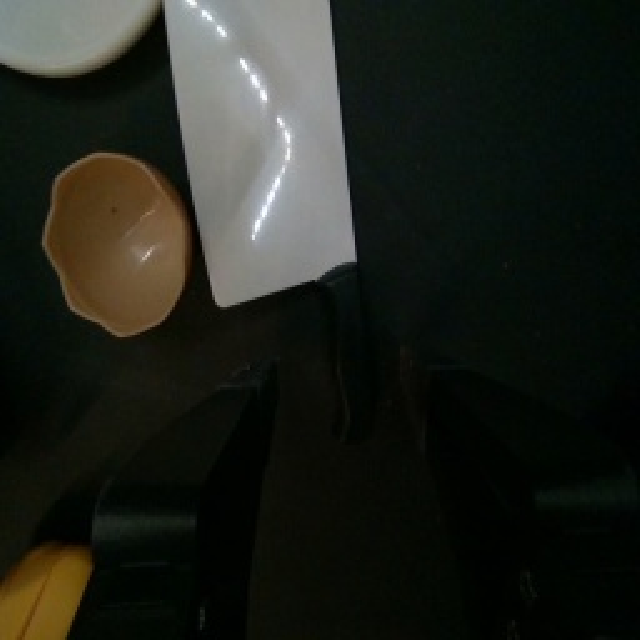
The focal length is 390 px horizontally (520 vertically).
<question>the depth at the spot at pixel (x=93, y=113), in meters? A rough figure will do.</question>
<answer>0.14</answer>
